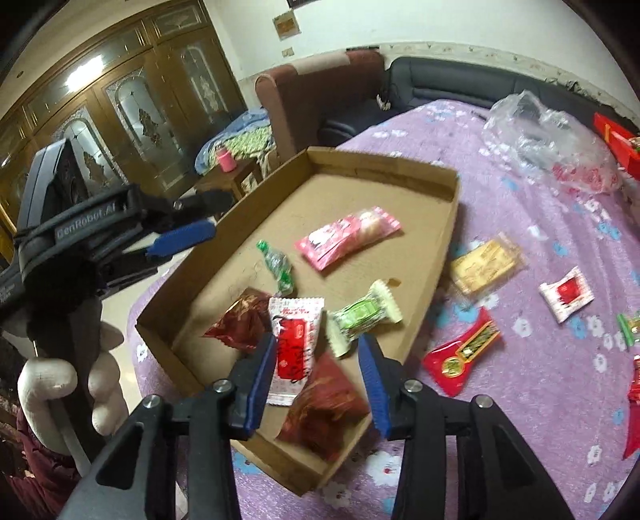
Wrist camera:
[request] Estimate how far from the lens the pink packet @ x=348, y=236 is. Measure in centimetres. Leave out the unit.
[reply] 21.1
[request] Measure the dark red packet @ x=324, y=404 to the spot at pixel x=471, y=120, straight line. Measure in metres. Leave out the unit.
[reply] 0.599
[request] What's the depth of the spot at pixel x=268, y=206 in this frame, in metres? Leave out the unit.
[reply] 0.283
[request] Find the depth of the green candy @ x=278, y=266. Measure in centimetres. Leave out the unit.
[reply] 20.2
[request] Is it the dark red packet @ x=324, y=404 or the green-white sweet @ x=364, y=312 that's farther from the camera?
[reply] green-white sweet
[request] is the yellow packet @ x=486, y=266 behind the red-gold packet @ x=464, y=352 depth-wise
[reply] Yes
